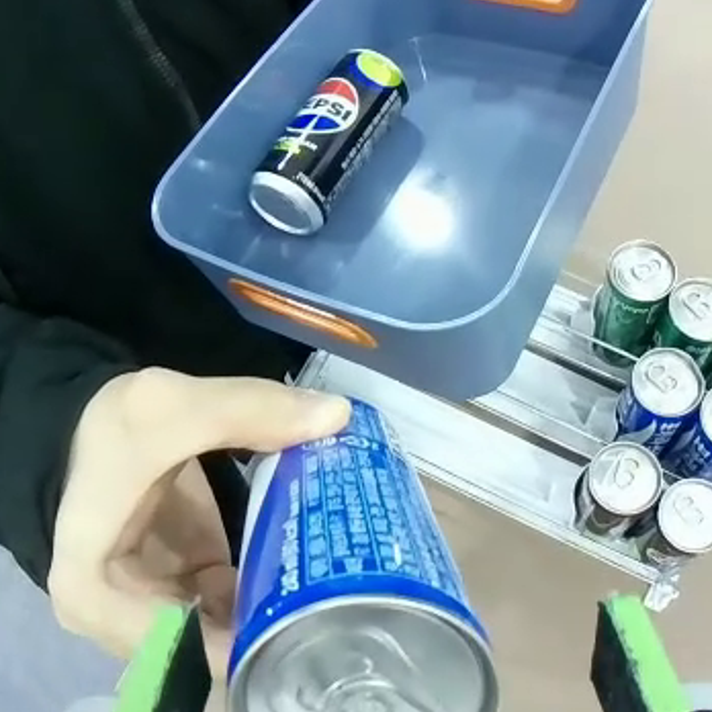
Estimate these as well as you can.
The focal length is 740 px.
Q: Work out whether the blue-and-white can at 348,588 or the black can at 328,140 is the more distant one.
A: black can
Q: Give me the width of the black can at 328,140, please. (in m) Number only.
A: 0.045
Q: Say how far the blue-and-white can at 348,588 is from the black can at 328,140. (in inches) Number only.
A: 12.5
